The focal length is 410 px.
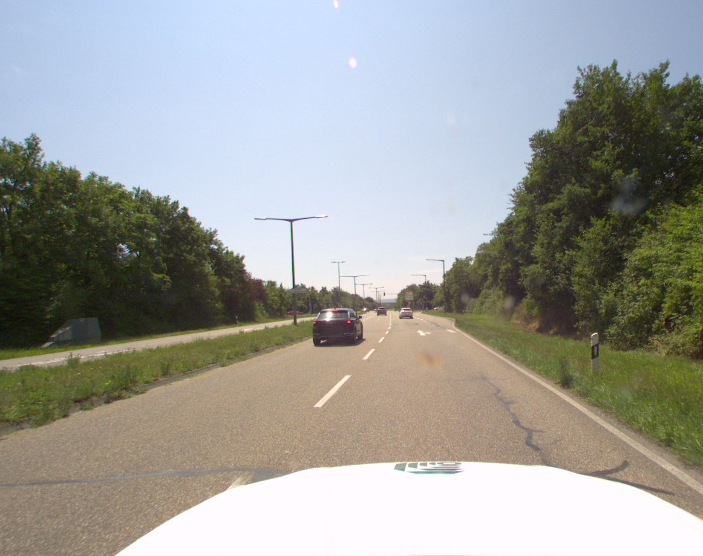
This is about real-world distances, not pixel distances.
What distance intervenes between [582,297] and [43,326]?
97.7 feet

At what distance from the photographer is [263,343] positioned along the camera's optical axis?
1671 cm

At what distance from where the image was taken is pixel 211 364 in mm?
12003

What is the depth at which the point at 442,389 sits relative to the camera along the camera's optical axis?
724 centimetres

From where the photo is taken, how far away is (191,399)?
25.3 ft

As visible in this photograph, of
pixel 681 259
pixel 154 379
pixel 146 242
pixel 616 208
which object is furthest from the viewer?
pixel 146 242

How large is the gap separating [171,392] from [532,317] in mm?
24145

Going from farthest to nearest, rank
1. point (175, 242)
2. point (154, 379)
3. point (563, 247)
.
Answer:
1. point (175, 242)
2. point (563, 247)
3. point (154, 379)

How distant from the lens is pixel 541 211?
20.5 metres

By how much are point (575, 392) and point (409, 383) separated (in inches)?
119

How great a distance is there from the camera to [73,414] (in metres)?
7.13

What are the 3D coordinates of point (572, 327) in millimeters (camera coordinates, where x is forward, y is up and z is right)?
(18459, -2343, 10794)

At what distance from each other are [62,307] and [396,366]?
2573 centimetres

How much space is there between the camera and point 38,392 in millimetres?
8302

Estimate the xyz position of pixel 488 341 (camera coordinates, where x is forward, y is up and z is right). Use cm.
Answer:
(1529, -244, 542)

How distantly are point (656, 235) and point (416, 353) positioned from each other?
9.98 metres

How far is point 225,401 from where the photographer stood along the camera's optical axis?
7351mm

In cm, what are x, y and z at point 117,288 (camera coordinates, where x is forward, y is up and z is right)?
(4097, -109, -2010)

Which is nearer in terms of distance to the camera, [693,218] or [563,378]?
[563,378]

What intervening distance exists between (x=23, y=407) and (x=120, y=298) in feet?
118

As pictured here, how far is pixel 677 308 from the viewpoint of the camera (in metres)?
10.8

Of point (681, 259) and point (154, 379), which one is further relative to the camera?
point (681, 259)
